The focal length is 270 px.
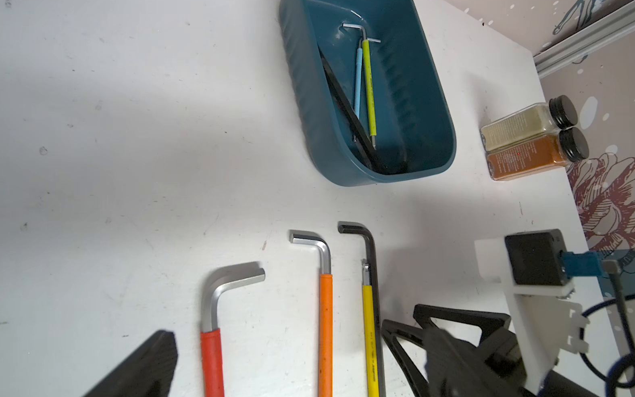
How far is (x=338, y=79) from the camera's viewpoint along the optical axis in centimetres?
32.3

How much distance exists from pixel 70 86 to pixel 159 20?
9.4cm

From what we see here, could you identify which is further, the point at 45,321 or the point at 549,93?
the point at 549,93

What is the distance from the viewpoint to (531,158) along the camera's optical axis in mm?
403

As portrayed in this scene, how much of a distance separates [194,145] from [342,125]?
0.534 ft

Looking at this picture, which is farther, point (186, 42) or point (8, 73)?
point (186, 42)

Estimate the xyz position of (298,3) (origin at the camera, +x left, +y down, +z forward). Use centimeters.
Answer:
(1.9, -17.2, 24.7)

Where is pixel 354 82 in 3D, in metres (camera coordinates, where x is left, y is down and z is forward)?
(-0.045, -0.136, 0.336)

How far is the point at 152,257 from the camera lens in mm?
194

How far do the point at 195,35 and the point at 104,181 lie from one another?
0.151 meters

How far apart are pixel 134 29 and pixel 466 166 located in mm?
442

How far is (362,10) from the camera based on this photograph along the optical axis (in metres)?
0.352

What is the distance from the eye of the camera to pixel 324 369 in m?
0.234

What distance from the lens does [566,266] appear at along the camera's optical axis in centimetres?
17.9

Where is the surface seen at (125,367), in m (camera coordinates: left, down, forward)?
(0.052, 0.043, 0.072)

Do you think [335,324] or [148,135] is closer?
[148,135]

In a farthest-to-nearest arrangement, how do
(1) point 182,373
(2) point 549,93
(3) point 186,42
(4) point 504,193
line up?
(2) point 549,93 > (4) point 504,193 > (3) point 186,42 > (1) point 182,373

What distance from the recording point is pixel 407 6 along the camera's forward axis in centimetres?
32.5

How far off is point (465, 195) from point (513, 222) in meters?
0.116

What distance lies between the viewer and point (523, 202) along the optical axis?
19.08 inches

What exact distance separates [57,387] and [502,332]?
0.309 meters

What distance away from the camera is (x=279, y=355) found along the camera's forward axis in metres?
0.226

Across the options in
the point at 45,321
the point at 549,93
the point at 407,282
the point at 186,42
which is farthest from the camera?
the point at 549,93
